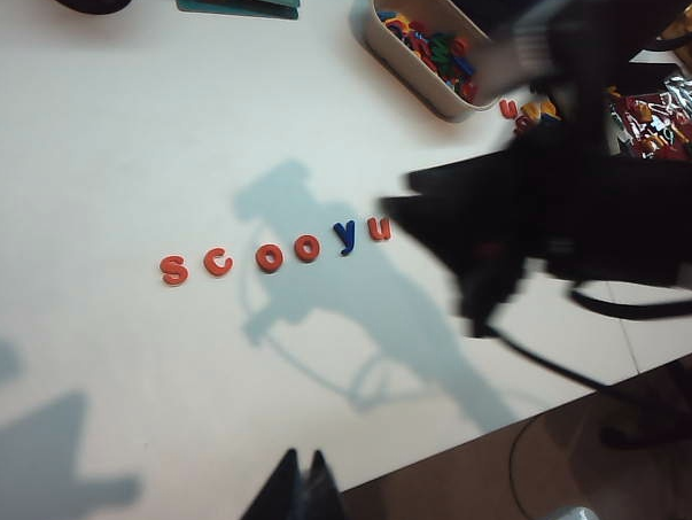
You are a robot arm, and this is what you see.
Depth to the spot at (324,517), please. Report lengths in cm. Answer in JSON.
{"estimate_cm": 7.8}
Quick one: depth of the spot at (193,37) (cm)? Answer in JSON.
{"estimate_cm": 51.3}
How far are the spot at (17,4) and the spot at (670,499) from each other (cm)? Answer in JSON.
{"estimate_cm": 200.1}
Between the spot at (324,517) and the spot at (656,153), what's the distance (cm)? Answer in JSON.
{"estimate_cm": 84.4}
Now find how far the spot at (193,37) is from the spot at (552,258). Report lengths in cm. Answer in JSON.
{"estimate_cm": 42.3}
